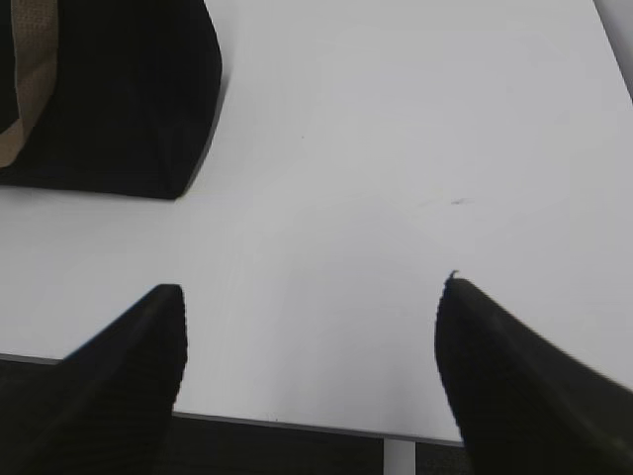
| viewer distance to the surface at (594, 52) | 49.7 cm |
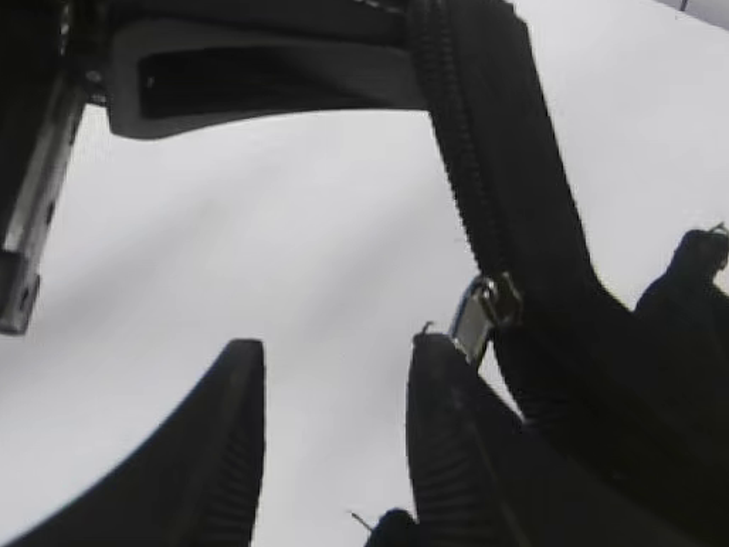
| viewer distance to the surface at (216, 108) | 14.9 cm |
